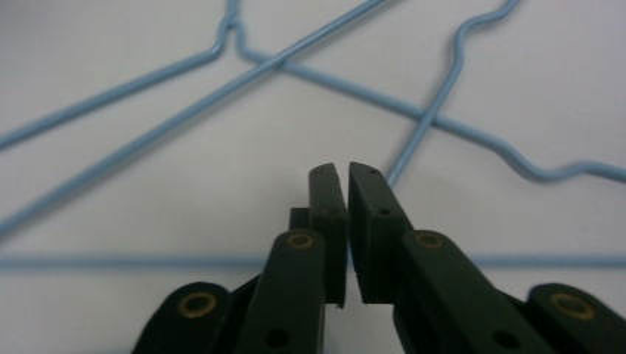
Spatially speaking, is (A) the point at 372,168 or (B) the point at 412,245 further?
(A) the point at 372,168

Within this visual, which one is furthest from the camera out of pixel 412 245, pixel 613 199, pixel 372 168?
pixel 613 199

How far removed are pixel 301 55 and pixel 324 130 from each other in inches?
1.56

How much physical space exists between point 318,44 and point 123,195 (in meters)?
0.113

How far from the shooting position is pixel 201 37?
6.17 inches

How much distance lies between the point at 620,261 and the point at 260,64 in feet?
0.572

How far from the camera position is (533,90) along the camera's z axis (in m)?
0.146

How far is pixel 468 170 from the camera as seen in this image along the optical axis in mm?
139

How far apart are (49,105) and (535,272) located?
228 millimetres

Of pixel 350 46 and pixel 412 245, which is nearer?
pixel 412 245

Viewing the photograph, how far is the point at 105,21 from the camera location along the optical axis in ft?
0.527

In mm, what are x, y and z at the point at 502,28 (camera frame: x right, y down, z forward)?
(91, -71, 153)

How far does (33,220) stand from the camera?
140mm

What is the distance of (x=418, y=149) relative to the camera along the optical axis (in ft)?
0.464

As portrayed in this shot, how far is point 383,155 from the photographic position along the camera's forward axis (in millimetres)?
141

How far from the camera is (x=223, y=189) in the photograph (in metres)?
0.140

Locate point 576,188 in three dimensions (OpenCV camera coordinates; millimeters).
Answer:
(112, 5, 136)
